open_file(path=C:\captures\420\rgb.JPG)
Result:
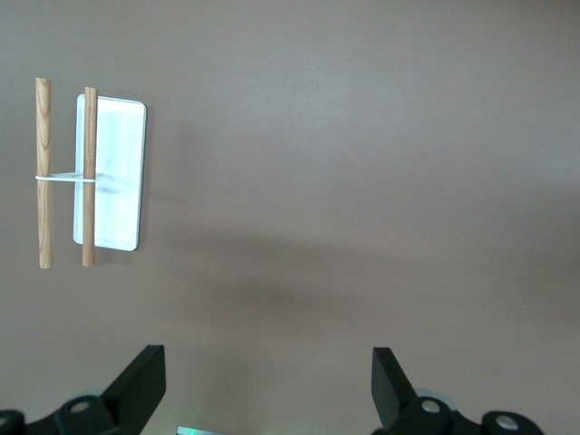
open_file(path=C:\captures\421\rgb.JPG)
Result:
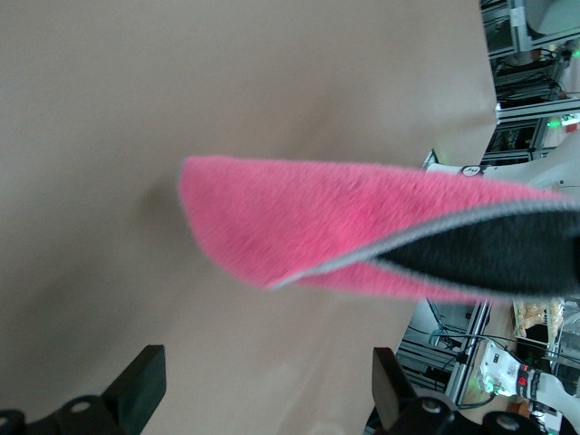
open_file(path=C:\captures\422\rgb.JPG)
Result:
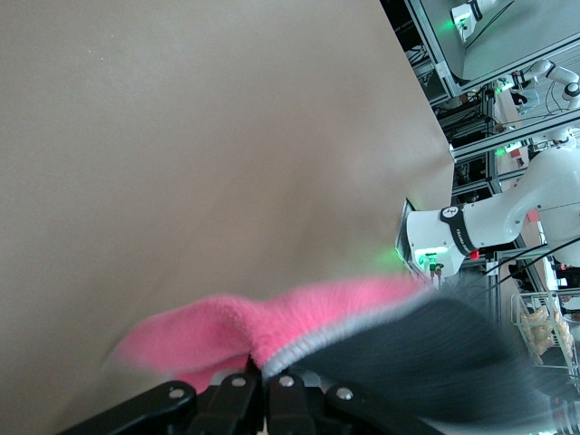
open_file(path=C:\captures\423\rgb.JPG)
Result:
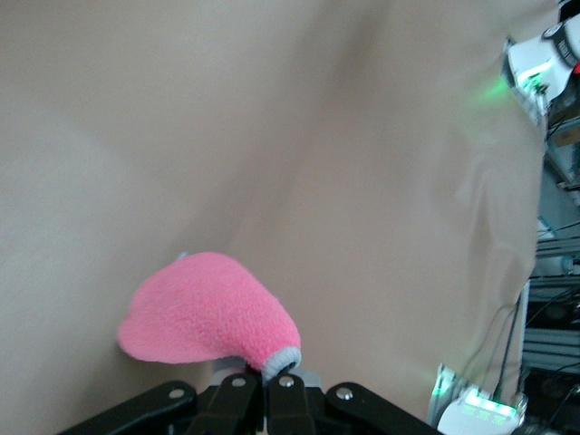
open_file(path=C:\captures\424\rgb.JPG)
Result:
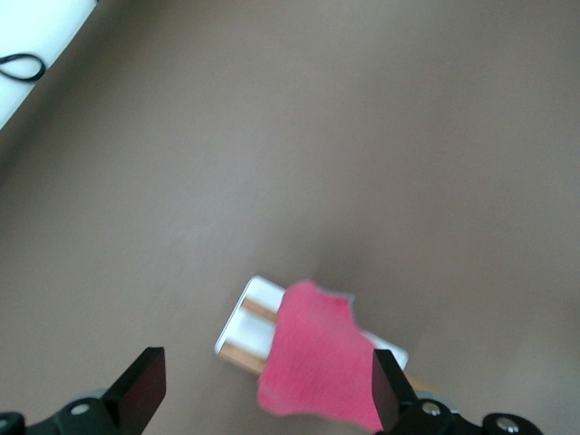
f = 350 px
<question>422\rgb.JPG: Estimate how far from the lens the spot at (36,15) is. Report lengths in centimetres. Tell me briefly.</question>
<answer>I'd say 35.8 cm.</answer>
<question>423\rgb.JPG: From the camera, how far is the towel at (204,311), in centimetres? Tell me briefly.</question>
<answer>I'd estimate 17.5 cm.</answer>
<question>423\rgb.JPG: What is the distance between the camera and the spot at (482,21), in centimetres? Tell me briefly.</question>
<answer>The depth is 100.3 cm.</answer>
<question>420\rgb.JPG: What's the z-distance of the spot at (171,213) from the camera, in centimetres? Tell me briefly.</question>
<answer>The depth is 57.4 cm.</answer>
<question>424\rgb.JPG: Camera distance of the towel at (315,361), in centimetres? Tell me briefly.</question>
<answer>The depth is 32.6 cm.</answer>
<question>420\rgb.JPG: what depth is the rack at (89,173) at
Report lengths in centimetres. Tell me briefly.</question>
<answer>Approximately 46.2 cm.</answer>
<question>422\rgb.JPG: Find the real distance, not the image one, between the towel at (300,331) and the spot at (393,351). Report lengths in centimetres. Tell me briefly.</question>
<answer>Best guess: 5.2 cm.</answer>
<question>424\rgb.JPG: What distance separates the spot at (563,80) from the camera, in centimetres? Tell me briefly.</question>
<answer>It's 56.8 cm away.</answer>
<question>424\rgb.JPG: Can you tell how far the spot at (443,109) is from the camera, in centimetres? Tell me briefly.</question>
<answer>The spot at (443,109) sits about 52.9 cm away.</answer>
